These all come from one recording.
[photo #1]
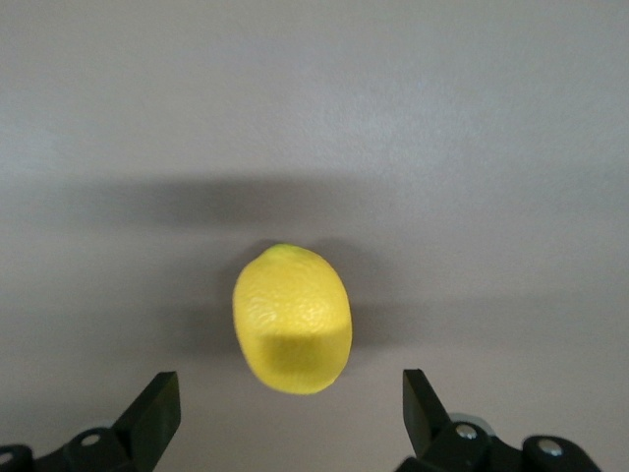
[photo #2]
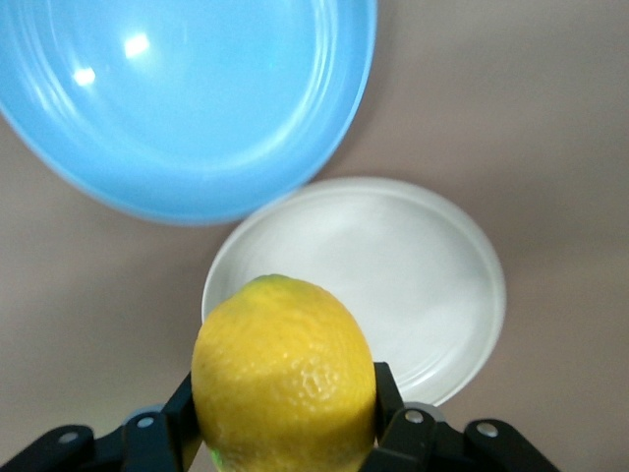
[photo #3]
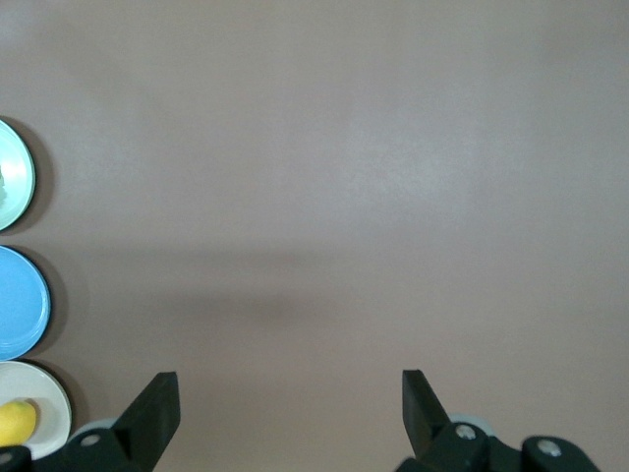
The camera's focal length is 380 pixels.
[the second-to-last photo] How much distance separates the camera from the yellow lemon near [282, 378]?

11.2 centimetres.

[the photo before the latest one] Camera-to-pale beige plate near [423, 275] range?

About 26.6 centimetres.

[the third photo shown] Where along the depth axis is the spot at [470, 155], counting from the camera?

58.7 centimetres, roughly.

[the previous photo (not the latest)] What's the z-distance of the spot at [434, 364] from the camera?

The spot at [434, 364] sits about 29.7 centimetres away.

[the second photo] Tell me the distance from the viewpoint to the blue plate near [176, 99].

Approximately 21.6 centimetres.

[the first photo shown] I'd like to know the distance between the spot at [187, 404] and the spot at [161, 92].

The distance is about 20.4 centimetres.

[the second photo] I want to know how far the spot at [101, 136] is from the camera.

About 22.5 centimetres from the camera.

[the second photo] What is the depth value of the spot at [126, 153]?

Approximately 22.9 centimetres.

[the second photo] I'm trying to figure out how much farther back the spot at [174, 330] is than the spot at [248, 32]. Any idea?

Estimated 9.6 centimetres.

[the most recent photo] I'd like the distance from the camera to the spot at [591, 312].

Estimated at 60.0 centimetres.

